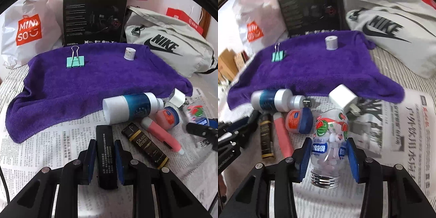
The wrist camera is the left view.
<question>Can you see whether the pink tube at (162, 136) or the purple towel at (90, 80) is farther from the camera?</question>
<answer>The more distant is the purple towel.</answer>
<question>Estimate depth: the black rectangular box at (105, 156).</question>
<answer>That's 4.1 in.</answer>
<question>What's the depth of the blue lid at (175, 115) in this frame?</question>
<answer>I'd say 5.6 in.</answer>
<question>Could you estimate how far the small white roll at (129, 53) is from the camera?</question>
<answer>Looks like 10.0 in.</answer>
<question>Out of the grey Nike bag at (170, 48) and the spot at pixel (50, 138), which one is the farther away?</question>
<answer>The grey Nike bag at (170, 48) is the more distant one.</answer>
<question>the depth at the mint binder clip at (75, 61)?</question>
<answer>Looks like 8.4 in.</answer>
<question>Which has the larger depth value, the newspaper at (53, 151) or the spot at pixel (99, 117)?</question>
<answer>The more distant is the spot at pixel (99, 117).</answer>
